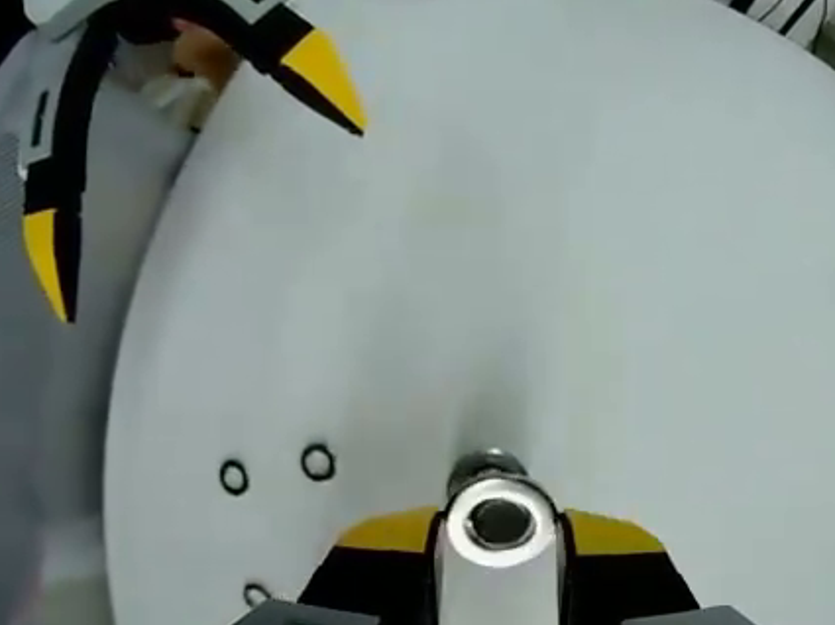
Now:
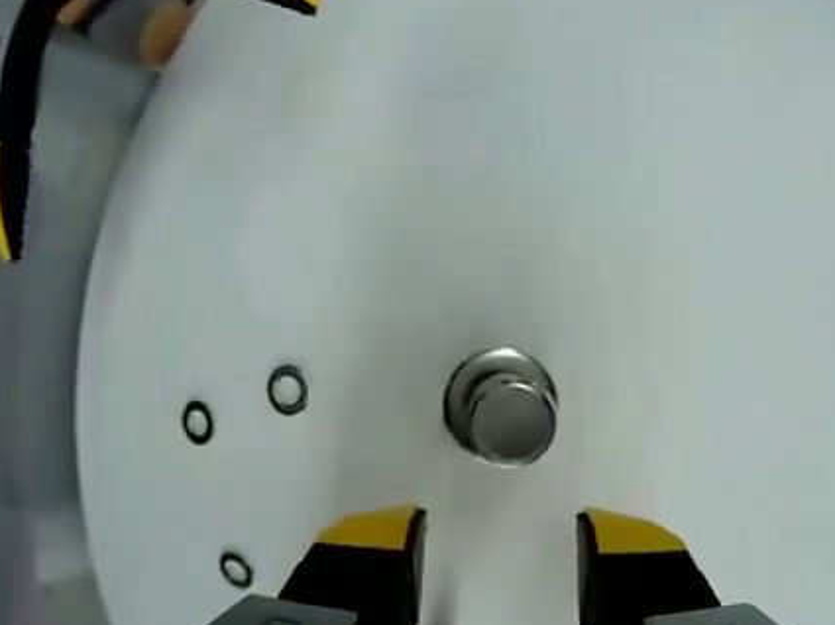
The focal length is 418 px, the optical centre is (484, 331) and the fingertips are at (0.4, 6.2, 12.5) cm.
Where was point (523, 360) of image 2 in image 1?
[511, 460]
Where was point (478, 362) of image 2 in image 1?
[475, 457]
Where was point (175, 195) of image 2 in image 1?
[214, 268]
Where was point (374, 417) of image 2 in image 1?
[388, 488]
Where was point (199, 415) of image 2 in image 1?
[235, 472]
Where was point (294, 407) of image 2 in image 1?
[323, 475]
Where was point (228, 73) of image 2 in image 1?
[265, 146]
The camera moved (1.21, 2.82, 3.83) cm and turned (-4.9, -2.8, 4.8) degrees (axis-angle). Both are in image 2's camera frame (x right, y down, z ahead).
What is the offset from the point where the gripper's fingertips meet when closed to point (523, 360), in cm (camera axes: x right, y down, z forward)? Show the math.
Match in image 1: (511, 460)
Lens distortion: small
Corrected for the turn = (511, 460) rotated by (4.9, 2.8, -4.8) degrees = (540, 419)
Shift in y = 419 - 360 = 59 px
Pixels from centre = 419 - 331 = 88 px
Depth = (focal length * move down - pixels from centre * move ahead) / shift = (418 * 2.82 - 88 * 3.83) / 59 = (1178.76 - 337.04) / 59 = 841.72 / 59 = 14.3 cm
Right of the camera = (x - centre x) * depth / focal length = (523 - 484) * 14.3 / 418 = 1.3 cm
Down from the camera = (y - centre y) * depth / focal length = (360 - 331) * 14.3 / 418 = 1.0 cm
Offset = (right, down, depth) - fingertips = (1.3, 1.0, 14.3) - (0.4, 6.2, 12.5) = (0.9, -5.2, 1.8) cm
Would the fingertips close on that exact spot? no
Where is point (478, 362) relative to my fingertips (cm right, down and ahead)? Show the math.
Match in image 1: (475, 457)
Lens distortion: too large to triangulate
Depth by eye ≈ 13.6 cm
Right of the camera = (x - centre x) * depth / focal length = (478 - 484) * 13.6 / 418 = -0.2 cm
Down from the camera = (y - centre y) * depth / focal length = (362 - 331) * 13.6 / 418 = 1.0 cm
Offset = (right, down, depth) - fingertips = (-0.2, 1.0, 13.6) - (0.4, 6.2, 12.5) = (-0.6, -5.2, 1.1) cm
Would the fingertips close on that exact spot? no
